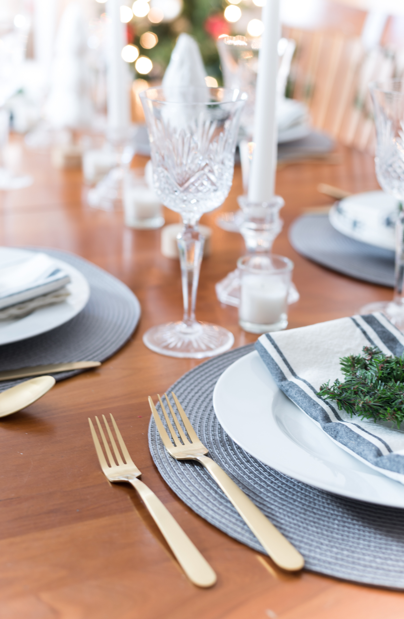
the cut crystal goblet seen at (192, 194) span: 209 millimetres
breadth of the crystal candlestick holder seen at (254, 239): 73 millimetres
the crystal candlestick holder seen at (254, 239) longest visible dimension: 104 millimetres
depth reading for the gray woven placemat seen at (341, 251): 999 millimetres
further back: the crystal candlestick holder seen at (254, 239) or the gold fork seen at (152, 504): The crystal candlestick holder
